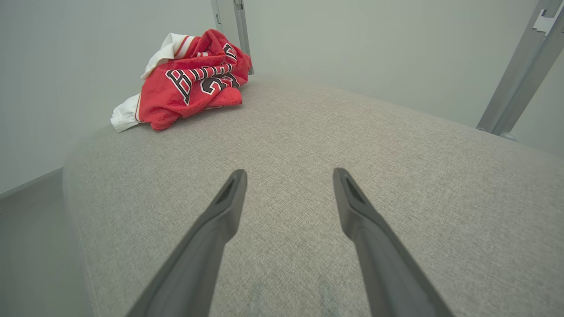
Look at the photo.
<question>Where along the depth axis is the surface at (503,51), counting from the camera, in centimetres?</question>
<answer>44.7</answer>
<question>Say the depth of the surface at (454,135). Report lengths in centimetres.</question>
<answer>29.0</answer>
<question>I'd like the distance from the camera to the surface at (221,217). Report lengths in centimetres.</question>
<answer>7.8</answer>
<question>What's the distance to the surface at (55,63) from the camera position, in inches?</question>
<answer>25.8</answer>
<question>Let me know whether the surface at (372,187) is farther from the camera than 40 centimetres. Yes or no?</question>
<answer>No</answer>
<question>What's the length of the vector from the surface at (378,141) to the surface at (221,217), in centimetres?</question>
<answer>25.2</answer>
